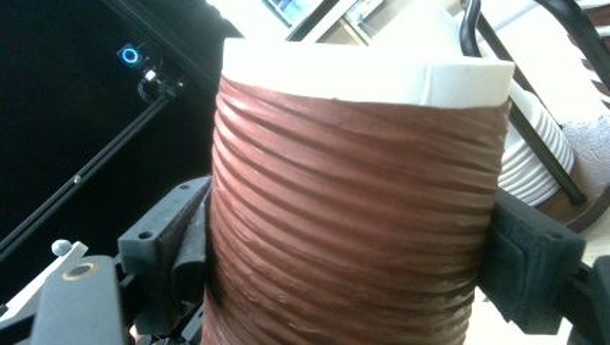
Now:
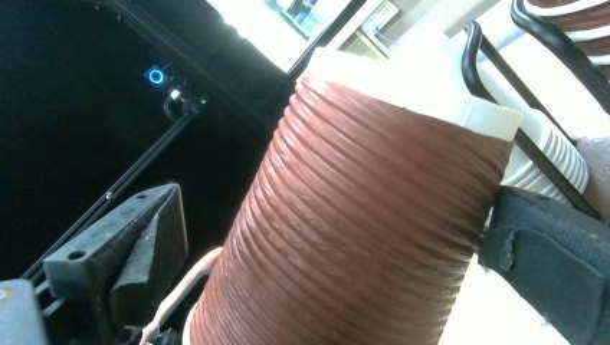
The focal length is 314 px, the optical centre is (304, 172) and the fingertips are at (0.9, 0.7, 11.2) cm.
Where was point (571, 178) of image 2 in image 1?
[560, 159]
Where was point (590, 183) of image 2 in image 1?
[576, 166]
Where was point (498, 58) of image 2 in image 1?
[493, 37]
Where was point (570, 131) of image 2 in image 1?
[557, 117]
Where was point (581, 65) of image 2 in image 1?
[586, 34]
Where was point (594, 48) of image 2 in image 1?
[600, 17]
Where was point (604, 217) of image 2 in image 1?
[590, 200]
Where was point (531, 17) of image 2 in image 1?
out of view
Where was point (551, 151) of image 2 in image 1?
[542, 130]
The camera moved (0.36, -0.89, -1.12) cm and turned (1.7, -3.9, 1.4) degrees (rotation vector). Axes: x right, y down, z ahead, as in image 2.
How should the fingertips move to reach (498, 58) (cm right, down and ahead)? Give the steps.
In image 1: (493, 37)
Lens distortion: small
With the camera's turn undone = (493, 37) rotated by (-1.7, 3.9, -1.4) degrees = (517, 37)
Shift in y = 37 - 58 = -21 px
Pixels from centre = 37 - 172 = -135 px
Depth = (focal length * move down - pixels from centre * move ahead) / shift = (314 * (-0.89) - (-135) * (-1.12)) / (-21) = (-279.46 - 151.2) / (-21) = -430.66 / (-21) = 20.5 cm
Right of the camera ≈ 12.8 cm
Down from the camera ≈ -7.6 cm
Offset = (right, down, depth) - fingertips = (12.8, -7.6, 20.5) - (0.9, 0.7, 11.2) = (11.9, -8.3, 9.3) cm
Between the fingers? no
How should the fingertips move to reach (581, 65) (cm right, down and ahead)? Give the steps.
In image 1: (586, 34)
Lens distortion: small
With the camera's turn undone = (586, 34) rotated by (-1.7, 3.9, -1.4) degrees = (619, 29)
Shift in x = 619 - 581 = 38 px
Pixels from centre = 619 - 304 = 315 px
Depth = (focal length * move right - pixels from centre * move ahead) / shift = (314 * 0.36 - 315 * (-1.12)) / 38 = (113.04 - (-352.8)) / 38 = 465.84 / 38 = 12.3 cm
Right of the camera ≈ 11.0 cm
Down from the camera ≈ -4.3 cm
Offset = (right, down, depth) - fingertips = (11.0, -4.3, 12.3) - (0.9, 0.7, 11.2) = (10.1, -5.0, 1.1) cm
Between the fingers? no
